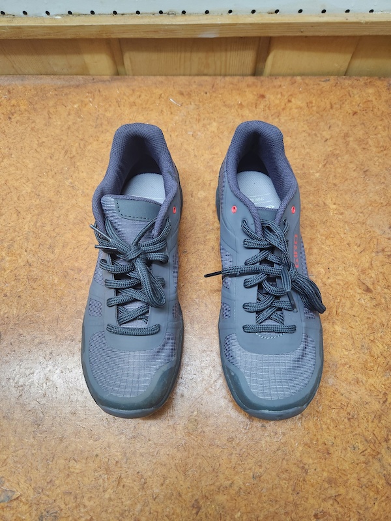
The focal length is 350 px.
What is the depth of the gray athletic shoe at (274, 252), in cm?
34.5
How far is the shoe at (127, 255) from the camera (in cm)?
34.5
